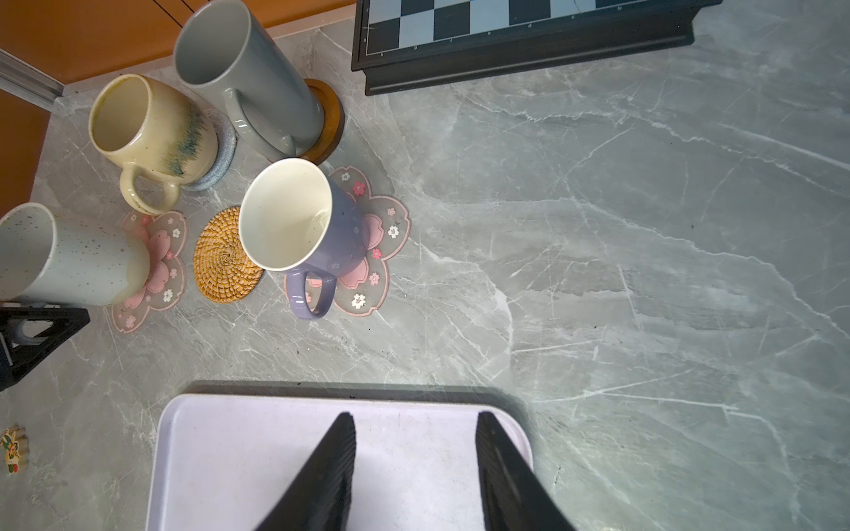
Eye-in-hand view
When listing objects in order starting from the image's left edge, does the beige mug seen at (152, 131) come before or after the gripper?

before

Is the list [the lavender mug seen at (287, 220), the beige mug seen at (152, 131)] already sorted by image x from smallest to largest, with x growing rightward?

no

